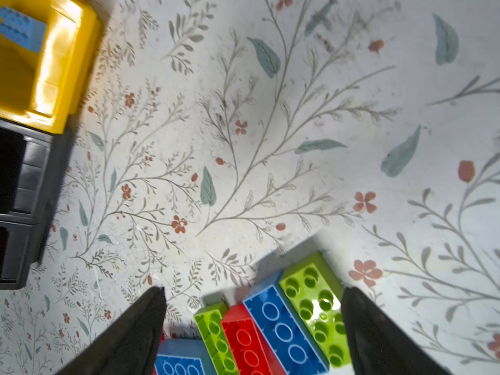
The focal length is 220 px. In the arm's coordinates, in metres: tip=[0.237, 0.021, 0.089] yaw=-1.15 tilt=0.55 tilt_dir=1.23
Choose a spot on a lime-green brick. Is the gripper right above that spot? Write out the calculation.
Lime-green brick: pixel (312, 288)
Spot straight below the gripper: (300, 235)
Offset right in the picture ≈ 0.013 m
Offset up in the picture ≈ -0.025 m
Picture right, in the arm's axes = (cos(yaw), sin(yaw)) = (cos(-1.15), sin(-1.15)) = (0.408, -0.913)
Picture up, in the arm's axes = (-sin(yaw), cos(yaw)) = (0.913, 0.408)
Move = offset right · picture right + offset up · picture up = 0.013 · (0.408, -0.913) + (-0.025) · (0.913, 0.408) = (-0.018, -0.022) m
Target = tip + move = (0.237, 0.021) + (-0.018, -0.022) = (0.219, -0.001) m
Length of the move = √((-0.018)² + (-0.022)²) = 0.028 m
Lined up (within 0.02 m)? 0.028 ≥ 0.02, so no
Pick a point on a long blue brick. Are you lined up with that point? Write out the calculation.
Long blue brick: pixel (275, 316)
Spot straight below the gripper: (300, 235)
Offset right in the picture ≈ -0.013 m
Offset up in the picture ≈ -0.052 m
Picture right, in the arm's axes = (cos(yaw), sin(yaw)) = (cos(-1.15), sin(-1.15)) = (0.408, -0.913)
Picture up, in the arm's axes = (-sin(yaw), cos(yaw)) = (0.913, 0.408)
Move = offset right · picture right + offset up · picture up = -0.013 · (0.408, -0.913) + (-0.052) · (0.913, 0.408) = (-0.053, -0.009) m
Target = tip + move = (0.237, 0.021) + (-0.053, -0.009) = (0.184, 0.012) m
Length of the move = √((-0.053)² + (-0.009)²) = 0.054 m
Lined up (within 0.02 m)? 0.054 ≥ 0.02, so no
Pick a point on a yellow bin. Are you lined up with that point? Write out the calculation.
Yellow bin: pixel (21, 85)
Spot straight below the gripper: (300, 235)
Offset right in the picture ≈ -0.300 m
Offset up in the picture ≈ 0.125 m
Picture right, in the arm's axes = (cos(yaw), sin(yaw)) = (cos(-1.15), sin(-1.15)) = (0.408, -0.913)
Picture up, in the arm's axes = (-sin(yaw), cos(yaw)) = (0.913, 0.408)
Move = offset right · picture right + offset up · picture up = -0.300 · (0.408, -0.913) + 0.125 · (0.913, 0.408) = (-0.008, 0.325) m
Target = tip + move = (0.237, 0.021) + (-0.008, 0.325) = (0.229, 0.346) m
Length of the move = √((-0.008)² + 0.325²) = 0.325 m
Lined up (within 0.02 m)? 0.325 ≥ 0.02, so no
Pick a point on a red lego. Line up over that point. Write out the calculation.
Red lego: pixel (253, 355)
Spot straight below the gripper: (300, 235)
Offset right in the picture ≈ -0.032 m
Offset up in the picture ≈ -0.090 m
Picture right, in the arm's axes = (cos(yaw), sin(yaw)) = (cos(-1.15), sin(-1.15)) = (0.408, -0.913)
Picture up, in the arm's axes = (-sin(yaw), cos(yaw)) = (0.913, 0.408)
Move = offset right · picture right + offset up · picture up = -0.032 · (0.408, -0.913) + (-0.090) · (0.913, 0.408) = (-0.095, -0.008) m
Target = tip + move = (0.237, 0.021) + (-0.095, -0.008) = (0.142, 0.013) m
Length of the move = √((-0.095)² + (-0.008)²) = 0.095 m
Lined up before moving (within 0.02 m)? 0.095 ≥ 0.02, so no
